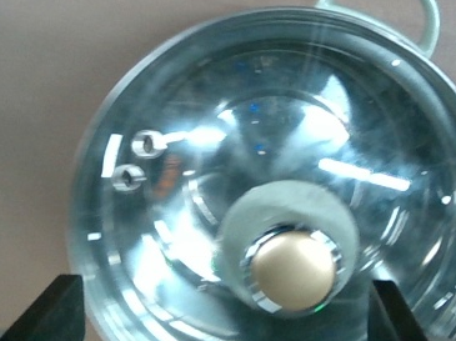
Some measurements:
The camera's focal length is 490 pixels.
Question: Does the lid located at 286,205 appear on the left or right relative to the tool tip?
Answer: right

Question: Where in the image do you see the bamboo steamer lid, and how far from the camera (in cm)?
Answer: bamboo steamer lid not found

